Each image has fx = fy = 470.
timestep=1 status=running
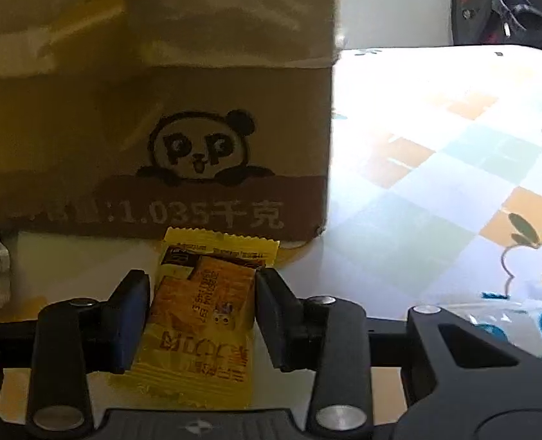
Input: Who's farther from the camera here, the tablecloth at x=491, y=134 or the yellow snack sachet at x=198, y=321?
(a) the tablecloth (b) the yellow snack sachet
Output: (a) the tablecloth
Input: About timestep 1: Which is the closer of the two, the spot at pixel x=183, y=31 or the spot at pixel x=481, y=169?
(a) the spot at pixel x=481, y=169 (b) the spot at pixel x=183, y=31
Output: (b) the spot at pixel x=183, y=31
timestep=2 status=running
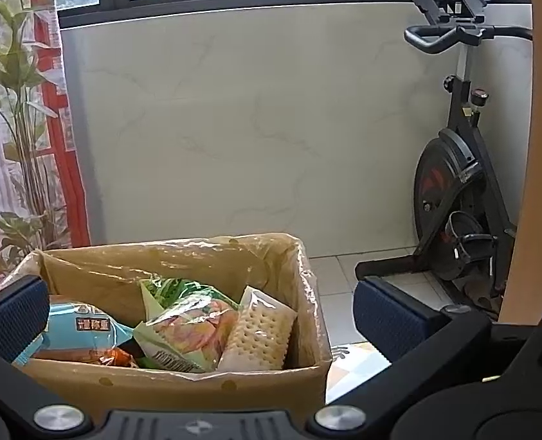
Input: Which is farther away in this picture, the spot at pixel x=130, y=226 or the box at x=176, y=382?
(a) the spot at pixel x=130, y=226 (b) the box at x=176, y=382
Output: (a) the spot at pixel x=130, y=226
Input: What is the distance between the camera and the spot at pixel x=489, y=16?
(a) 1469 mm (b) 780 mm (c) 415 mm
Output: (a) 1469 mm
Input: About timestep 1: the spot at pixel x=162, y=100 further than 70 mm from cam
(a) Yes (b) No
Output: (a) Yes
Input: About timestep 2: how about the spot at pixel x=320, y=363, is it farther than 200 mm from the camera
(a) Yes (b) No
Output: (a) Yes
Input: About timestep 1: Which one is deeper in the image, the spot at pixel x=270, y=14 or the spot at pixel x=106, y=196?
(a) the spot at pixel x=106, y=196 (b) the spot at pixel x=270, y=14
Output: (a) the spot at pixel x=106, y=196
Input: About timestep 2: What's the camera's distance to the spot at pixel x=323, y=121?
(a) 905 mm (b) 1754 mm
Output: (b) 1754 mm
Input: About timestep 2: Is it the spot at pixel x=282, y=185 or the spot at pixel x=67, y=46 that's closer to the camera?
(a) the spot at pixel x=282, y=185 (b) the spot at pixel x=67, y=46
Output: (b) the spot at pixel x=67, y=46
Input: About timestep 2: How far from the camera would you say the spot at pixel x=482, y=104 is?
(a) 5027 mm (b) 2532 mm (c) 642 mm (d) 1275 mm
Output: (d) 1275 mm
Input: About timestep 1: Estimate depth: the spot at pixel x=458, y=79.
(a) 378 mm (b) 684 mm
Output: (a) 378 mm
